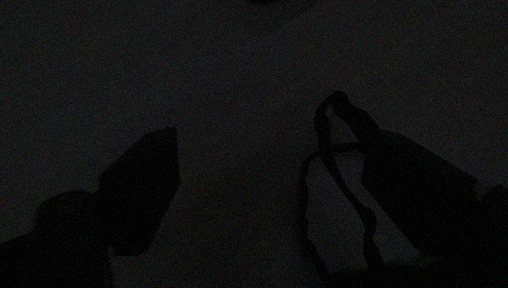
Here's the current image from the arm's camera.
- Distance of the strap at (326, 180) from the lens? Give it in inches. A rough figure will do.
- 6 inches
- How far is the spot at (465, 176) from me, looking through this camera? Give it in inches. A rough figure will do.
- 3 inches
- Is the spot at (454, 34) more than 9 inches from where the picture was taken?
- nope
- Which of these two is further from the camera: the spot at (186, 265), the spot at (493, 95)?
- the spot at (493, 95)
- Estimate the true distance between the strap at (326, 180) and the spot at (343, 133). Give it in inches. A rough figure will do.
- 1 inch
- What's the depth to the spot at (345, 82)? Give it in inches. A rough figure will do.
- 6 inches
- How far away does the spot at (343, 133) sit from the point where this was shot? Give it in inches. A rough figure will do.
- 6 inches
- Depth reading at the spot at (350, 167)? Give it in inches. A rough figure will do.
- 6 inches
